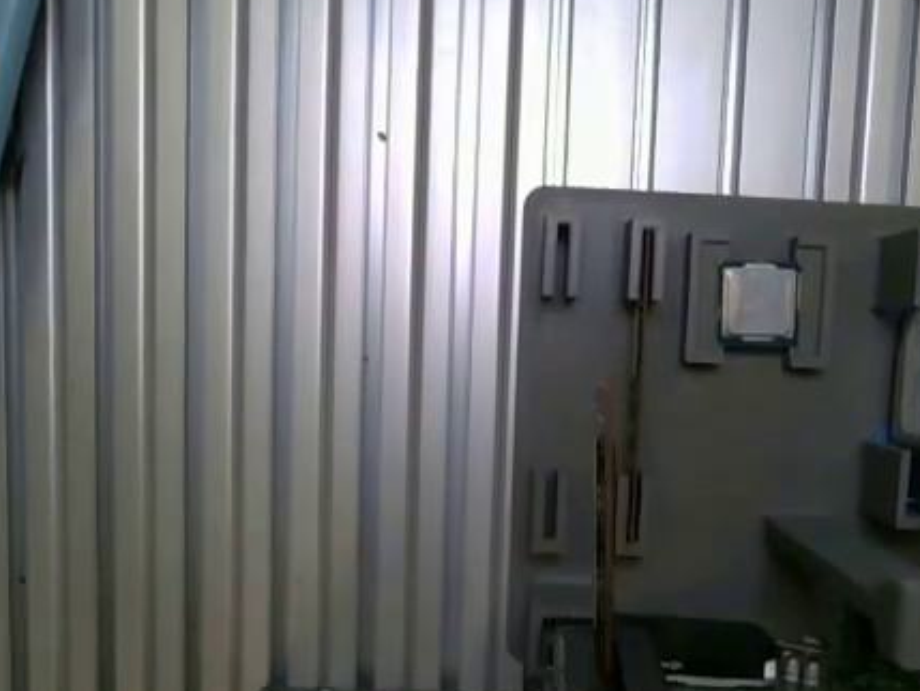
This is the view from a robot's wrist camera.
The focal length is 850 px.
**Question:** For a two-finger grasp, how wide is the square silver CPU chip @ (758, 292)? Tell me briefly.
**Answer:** 1.3 inches or so.

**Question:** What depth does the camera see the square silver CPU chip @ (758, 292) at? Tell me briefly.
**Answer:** 14.4 inches or so.

